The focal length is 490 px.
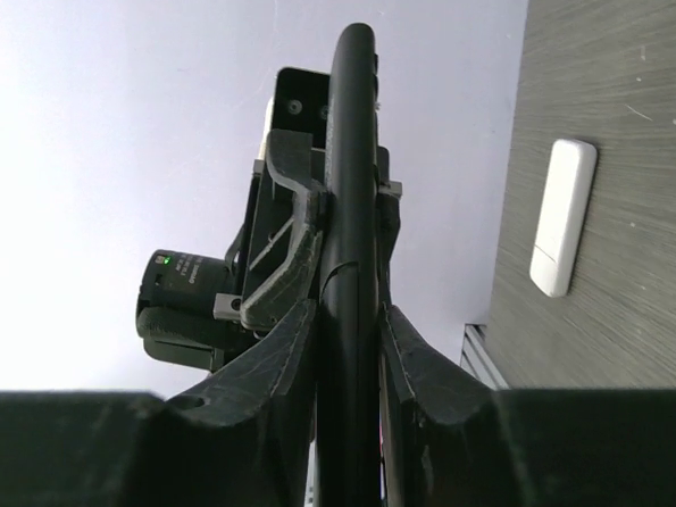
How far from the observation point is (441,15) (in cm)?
62.5

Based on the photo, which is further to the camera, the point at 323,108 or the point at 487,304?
the point at 487,304

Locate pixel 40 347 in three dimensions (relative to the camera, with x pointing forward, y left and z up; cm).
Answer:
(73.6, 43.9, -13.9)

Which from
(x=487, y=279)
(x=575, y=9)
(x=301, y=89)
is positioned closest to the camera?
(x=301, y=89)

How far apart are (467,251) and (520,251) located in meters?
0.166

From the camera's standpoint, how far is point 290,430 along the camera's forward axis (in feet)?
0.277

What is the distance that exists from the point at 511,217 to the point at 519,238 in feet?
0.128

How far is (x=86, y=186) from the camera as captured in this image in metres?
0.677

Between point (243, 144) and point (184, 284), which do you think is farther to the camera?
point (243, 144)

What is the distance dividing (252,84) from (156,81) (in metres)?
0.124

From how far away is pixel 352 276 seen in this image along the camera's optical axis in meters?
0.126

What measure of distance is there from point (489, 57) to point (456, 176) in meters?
0.160

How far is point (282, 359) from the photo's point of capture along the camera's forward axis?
0.097m

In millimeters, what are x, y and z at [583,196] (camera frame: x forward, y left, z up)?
(392, -201, 47)

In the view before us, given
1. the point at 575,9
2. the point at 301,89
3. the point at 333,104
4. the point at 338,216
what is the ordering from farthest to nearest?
1. the point at 575,9
2. the point at 301,89
3. the point at 333,104
4. the point at 338,216

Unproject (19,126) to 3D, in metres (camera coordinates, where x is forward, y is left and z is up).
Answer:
(0.656, 0.415, 0.166)

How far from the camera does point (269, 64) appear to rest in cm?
64.0

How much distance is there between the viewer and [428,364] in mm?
94

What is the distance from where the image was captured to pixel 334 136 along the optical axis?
0.154 metres

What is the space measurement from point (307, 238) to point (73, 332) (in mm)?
706

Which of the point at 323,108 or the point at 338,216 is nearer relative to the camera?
the point at 338,216

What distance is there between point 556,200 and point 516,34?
31.8cm

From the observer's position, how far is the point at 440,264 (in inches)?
28.00
